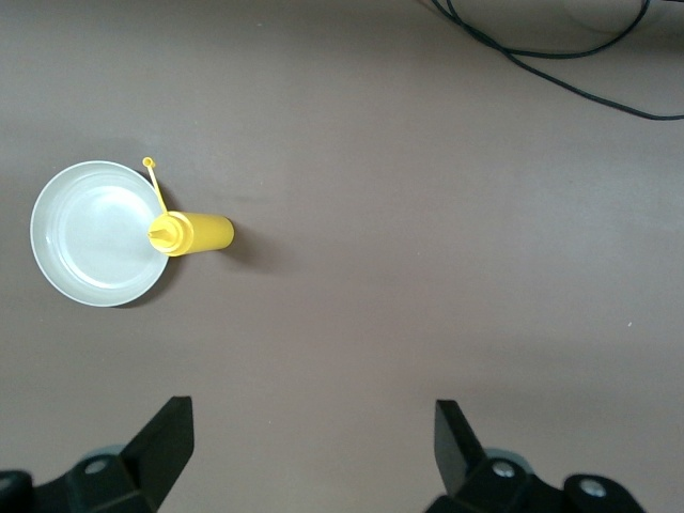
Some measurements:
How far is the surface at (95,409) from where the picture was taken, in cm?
59.8 centimetres
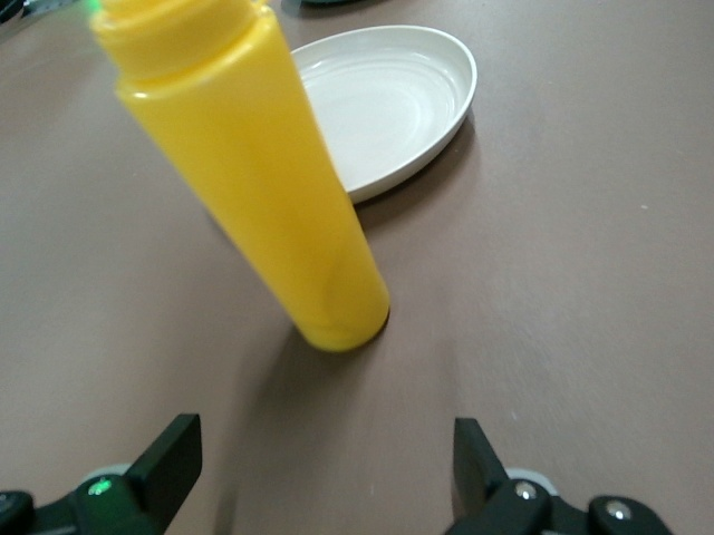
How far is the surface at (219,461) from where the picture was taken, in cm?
17.8 centimetres
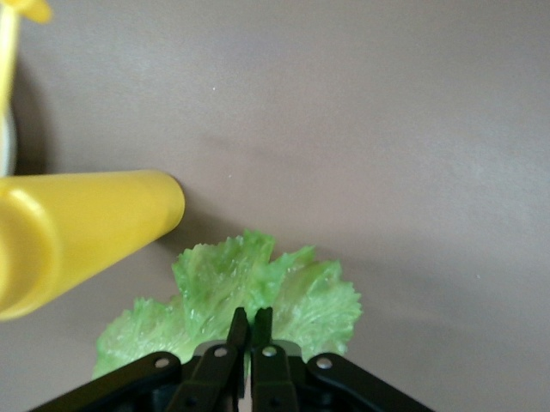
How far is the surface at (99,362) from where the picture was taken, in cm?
16.9 centimetres
